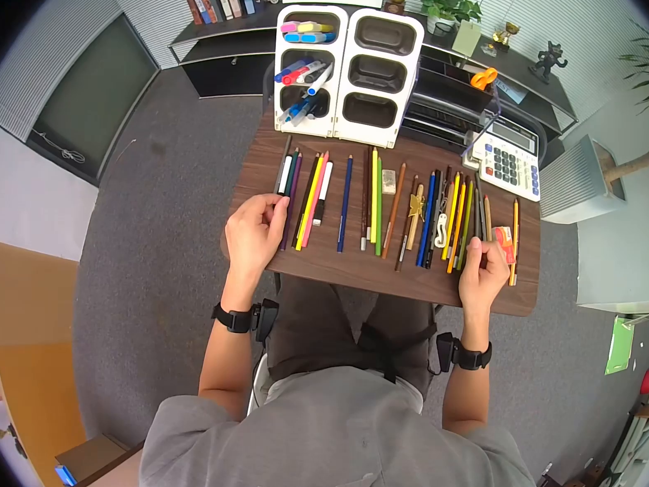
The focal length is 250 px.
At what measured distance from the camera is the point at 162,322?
41.72 inches

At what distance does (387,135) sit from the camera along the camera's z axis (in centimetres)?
38.6

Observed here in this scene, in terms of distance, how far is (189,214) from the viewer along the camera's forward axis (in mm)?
1178

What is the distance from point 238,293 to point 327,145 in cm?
28.1

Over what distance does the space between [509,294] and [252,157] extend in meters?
0.529

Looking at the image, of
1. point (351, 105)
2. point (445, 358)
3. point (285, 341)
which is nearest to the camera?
point (445, 358)

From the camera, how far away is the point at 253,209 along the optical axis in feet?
1.071

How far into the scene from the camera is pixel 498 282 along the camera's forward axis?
28.9cm

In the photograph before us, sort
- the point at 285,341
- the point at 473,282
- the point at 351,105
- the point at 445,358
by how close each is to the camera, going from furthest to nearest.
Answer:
the point at 285,341 → the point at 351,105 → the point at 445,358 → the point at 473,282

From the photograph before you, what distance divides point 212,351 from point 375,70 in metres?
0.557

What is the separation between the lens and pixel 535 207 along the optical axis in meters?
0.381

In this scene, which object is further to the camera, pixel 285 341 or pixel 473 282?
pixel 285 341

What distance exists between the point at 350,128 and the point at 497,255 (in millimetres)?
302

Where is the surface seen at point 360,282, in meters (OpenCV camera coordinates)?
(0.053, 0.058, 0.371)

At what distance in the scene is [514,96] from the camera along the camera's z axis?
0.869 metres

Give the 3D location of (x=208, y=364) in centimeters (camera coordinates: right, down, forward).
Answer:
(-19.0, 19.1, 34.7)

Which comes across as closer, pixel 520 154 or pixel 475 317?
pixel 475 317

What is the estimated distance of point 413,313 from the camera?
1.864ft

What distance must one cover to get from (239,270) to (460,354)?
0.371m

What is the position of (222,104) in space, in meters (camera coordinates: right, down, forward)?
(-0.635, -0.864, 1.305)

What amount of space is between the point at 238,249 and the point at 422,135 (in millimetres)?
375

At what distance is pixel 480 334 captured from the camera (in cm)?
31.8
